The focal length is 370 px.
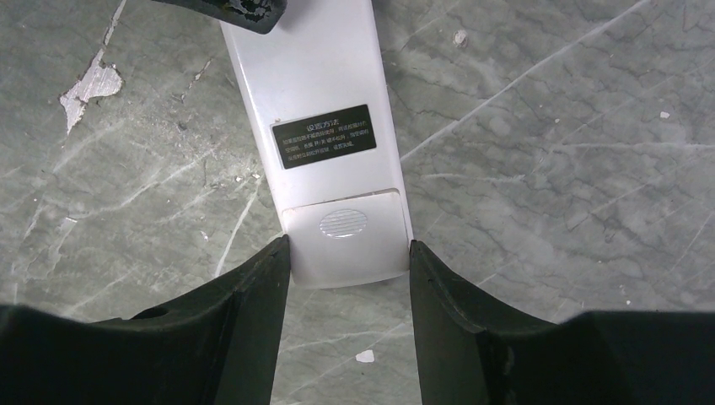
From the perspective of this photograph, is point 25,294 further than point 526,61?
Yes

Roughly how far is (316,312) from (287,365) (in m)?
0.037

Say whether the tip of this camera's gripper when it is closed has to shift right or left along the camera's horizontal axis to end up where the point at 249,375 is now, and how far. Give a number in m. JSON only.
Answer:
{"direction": "left", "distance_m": 0.022}

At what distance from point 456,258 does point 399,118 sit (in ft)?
0.240

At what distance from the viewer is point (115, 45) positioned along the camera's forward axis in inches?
5.64

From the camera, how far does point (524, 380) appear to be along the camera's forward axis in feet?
0.150

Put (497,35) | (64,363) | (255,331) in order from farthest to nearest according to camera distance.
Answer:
(497,35), (255,331), (64,363)

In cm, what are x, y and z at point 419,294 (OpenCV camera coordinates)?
(1.6, 2.8, 10.9)

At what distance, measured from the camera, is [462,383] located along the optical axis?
0.063 m

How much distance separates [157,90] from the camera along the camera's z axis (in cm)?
14.9

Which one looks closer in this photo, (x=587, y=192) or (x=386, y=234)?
(x=386, y=234)

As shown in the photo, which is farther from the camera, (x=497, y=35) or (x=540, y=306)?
(x=540, y=306)

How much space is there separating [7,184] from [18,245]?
30 mm

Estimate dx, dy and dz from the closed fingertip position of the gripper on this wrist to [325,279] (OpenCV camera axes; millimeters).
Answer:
(-10, 14, 2)

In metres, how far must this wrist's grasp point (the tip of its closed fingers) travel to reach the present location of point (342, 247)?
0.003

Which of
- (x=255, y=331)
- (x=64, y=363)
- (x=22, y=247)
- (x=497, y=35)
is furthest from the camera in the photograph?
(x=22, y=247)

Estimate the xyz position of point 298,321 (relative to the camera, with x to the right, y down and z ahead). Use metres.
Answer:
(-0.033, 0.062, 0.186)

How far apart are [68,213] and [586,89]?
0.235 m

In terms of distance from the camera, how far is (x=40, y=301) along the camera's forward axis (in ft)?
0.582

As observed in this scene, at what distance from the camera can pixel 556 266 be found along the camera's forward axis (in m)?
0.182

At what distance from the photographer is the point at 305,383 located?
0.198m

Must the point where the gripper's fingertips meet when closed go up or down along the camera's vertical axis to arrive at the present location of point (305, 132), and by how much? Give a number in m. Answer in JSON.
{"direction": "up", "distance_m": 0.044}

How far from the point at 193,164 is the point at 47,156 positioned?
0.203 feet

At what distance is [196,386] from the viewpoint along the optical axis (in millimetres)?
63

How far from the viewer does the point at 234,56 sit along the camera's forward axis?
0.130 metres

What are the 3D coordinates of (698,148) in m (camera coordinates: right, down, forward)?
(0.153, -0.024, 0.166)

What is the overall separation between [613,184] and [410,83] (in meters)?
0.107
